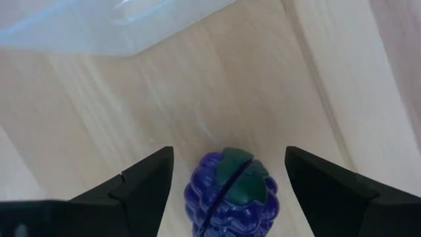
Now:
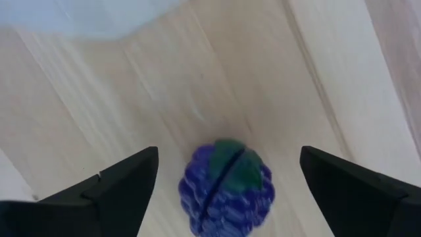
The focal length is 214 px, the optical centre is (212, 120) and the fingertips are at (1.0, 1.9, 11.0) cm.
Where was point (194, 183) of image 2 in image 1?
[200, 190]
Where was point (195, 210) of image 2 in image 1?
[199, 217]
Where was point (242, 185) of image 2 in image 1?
[247, 196]
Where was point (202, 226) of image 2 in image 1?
[204, 234]
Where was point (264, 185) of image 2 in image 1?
[269, 198]
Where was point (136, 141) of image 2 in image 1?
[142, 147]
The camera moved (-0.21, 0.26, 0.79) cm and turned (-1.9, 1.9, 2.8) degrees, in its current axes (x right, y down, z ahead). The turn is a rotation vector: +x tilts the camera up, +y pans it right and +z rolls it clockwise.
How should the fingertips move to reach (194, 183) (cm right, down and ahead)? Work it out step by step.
Same point in image 1: (200, 190)
Lens distortion: small
Without the rotation = (200, 190) rotated by (1.9, -1.9, -2.8) degrees = (196, 183)
Disparity in x = 196 - 194 = 2 px, too small to triangulate
Depth ≈ 11.2 cm
Right of the camera = (x - centre x) · depth / focal length = (194 - 212) · 11.2 / 214 = -0.9 cm
Down from the camera = (y - centre y) · depth / focal length = (183 - 120) · 11.2 / 214 = 3.3 cm
Offset = (right, down, depth) - fingertips = (-0.9, 3.3, 11.2) - (1.0, 1.9, 11.0) = (-1.9, 1.4, 0.2) cm
Is that point where the fingertips would close? maybe
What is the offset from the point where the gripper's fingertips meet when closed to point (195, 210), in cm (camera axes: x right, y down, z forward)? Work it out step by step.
Same point in image 1: (199, 217)
Lens distortion: small
Without the rotation = (199, 217) rotated by (1.9, -1.9, -2.8) degrees = (197, 209)
Disparity in x = 197 - 195 = 2 px, too small to triangulate
Depth ≈ 11.1 cm
Right of the camera = (x - centre x) · depth / focal length = (195 - 212) · 11.1 / 214 = -0.9 cm
Down from the camera = (y - centre y) · depth / focal length = (210 - 120) · 11.1 / 214 = 4.7 cm
Offset = (right, down, depth) - fingertips = (-0.9, 4.7, 11.1) - (1.0, 1.9, 11.0) = (-1.9, 2.8, 0.1) cm
Is that point where the fingertips would close? no
